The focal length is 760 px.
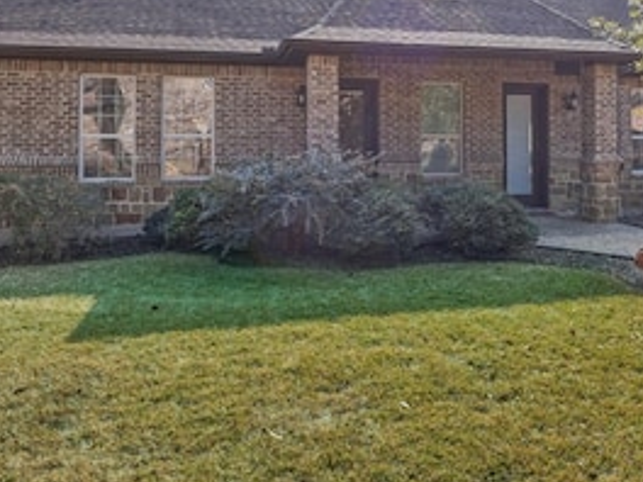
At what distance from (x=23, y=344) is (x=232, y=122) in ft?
24.7

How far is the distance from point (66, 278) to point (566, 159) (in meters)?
9.48

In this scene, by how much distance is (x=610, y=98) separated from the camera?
12508 mm

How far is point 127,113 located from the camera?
492 inches

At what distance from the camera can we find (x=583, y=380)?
197 inches

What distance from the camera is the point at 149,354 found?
5.52m

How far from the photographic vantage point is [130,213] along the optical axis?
12.6 metres

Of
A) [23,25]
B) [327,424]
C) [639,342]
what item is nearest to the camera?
[327,424]

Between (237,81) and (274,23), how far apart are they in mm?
1454

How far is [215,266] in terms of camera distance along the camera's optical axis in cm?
894

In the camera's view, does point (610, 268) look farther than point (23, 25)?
No

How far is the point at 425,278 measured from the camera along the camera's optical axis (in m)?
7.97

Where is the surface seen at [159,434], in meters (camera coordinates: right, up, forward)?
(-0.88, -1.04, 4.42)

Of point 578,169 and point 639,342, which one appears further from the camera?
point 578,169

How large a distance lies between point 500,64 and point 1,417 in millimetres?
11131

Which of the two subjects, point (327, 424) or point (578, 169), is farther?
point (578, 169)

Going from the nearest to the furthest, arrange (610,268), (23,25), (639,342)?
(639,342) → (610,268) → (23,25)

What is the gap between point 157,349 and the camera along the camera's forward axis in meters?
5.63

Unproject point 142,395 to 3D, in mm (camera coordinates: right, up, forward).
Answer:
(-1074, -912, 4861)

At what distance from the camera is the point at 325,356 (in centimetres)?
539

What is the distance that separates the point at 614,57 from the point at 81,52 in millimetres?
8668

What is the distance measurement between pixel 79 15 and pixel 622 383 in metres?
10.7

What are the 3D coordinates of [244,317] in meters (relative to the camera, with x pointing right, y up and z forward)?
(-0.62, -0.60, 6.45)
